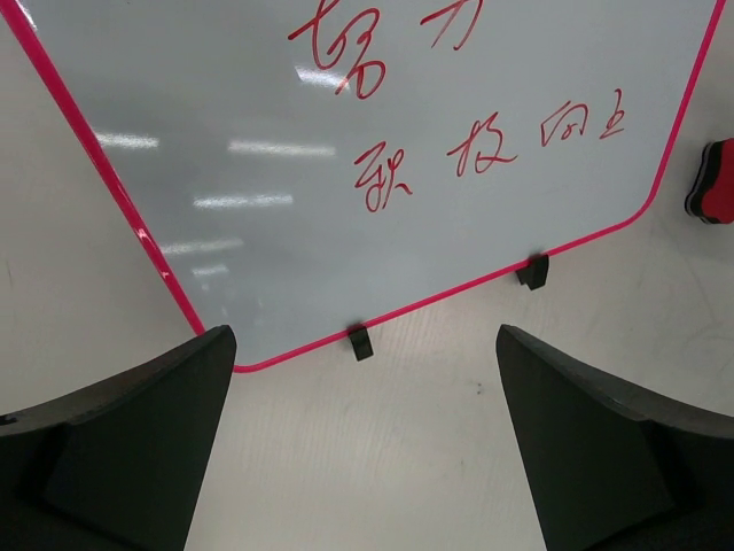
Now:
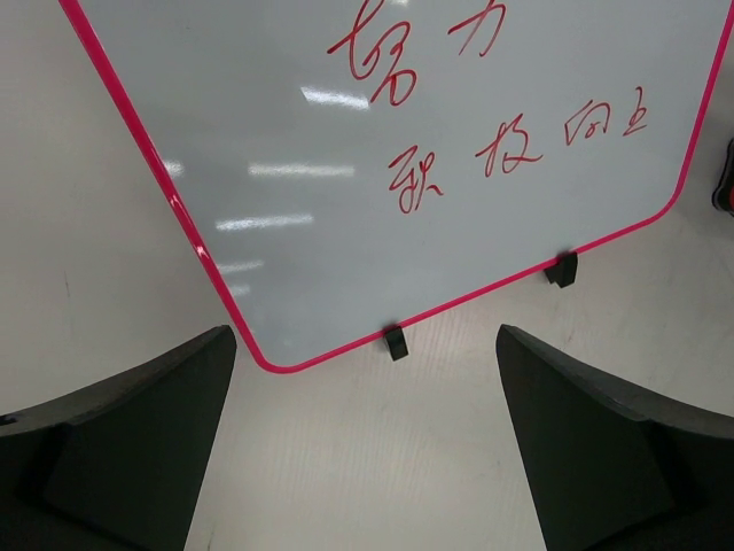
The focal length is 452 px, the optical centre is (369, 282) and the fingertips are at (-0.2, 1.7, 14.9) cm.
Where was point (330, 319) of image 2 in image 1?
[296, 316]
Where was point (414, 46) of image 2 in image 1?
[383, 36]
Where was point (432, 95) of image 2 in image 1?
[403, 89]
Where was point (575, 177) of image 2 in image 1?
[549, 179]
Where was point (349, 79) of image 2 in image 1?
[311, 68]
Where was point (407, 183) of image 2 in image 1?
[374, 180]
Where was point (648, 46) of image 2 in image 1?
[629, 47]
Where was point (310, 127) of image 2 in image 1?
[267, 117]
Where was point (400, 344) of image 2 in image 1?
[365, 344]
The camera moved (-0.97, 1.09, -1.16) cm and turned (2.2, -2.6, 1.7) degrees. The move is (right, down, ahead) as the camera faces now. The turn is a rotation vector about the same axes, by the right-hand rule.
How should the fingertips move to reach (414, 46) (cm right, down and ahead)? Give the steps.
Same point in image 1: (383, 36)
Lens distortion: small
Without the rotation = (383, 36) rotated by (-2.2, 2.6, -1.7) degrees = (396, 57)
Shift in x = 396 - 414 = -18 px
Pixels from centre = 396 - 369 = 27 px
Depth = (focal length × move right - pixels from centre × move ahead) / shift = (452 × (-0.97) - 27 × (-1.16)) / (-18) = (-438.44 - (-31.32)) / (-18) = -407.12 / (-18) = 22.6 cm
Right of the camera = (x - centre x) × depth / focal length = (414 - 369) × 22.6 / 452 = 2.3 cm
Down from the camera = (y - centre y) × depth / focal length = (46 - 282) × 22.6 / 452 = -11.8 cm
From the fingertips = (right, down, depth) - fingertips = (2.3, -11.8, 22.6) - (-0.2, 1.7, 14.9) = (2.5, -13.5, 7.7) cm
Between the fingers? no
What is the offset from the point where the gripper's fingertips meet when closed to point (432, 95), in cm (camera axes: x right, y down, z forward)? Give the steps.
Same point in image 1: (403, 89)
Lens distortion: small, but the parallax is too slight for a reliable depth
Depth by eye ≈ 24.3 cm
Right of the camera = (x - centre x) × depth / focal length = (432 - 369) × 24.3 / 452 = 3.4 cm
Down from the camera = (y - centre y) × depth / focal length = (95 - 282) × 24.3 / 452 = -10.1 cm
From the fingertips = (right, down, depth) - fingertips = (3.4, -10.1, 24.3) - (-0.2, 1.7, 14.9) = (3.6, -11.8, 9.4) cm
Between the fingers? no
